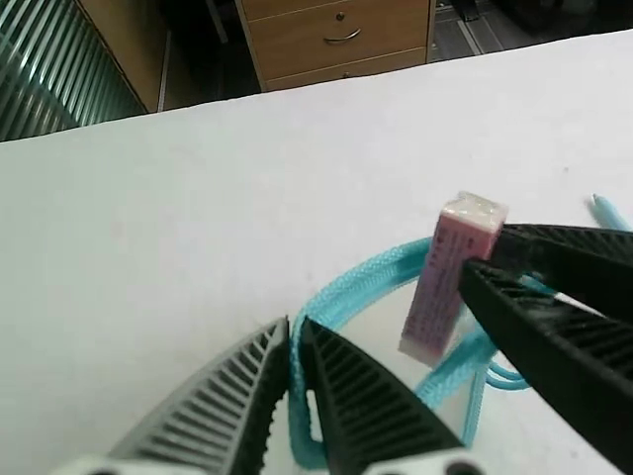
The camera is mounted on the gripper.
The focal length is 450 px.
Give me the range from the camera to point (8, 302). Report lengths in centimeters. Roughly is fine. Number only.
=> 37
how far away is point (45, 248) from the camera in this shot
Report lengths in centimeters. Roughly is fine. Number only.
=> 39
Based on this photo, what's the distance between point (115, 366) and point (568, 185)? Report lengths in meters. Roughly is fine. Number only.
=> 0.38
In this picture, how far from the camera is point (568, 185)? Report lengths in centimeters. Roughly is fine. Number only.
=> 37
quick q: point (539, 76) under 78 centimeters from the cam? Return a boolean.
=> True
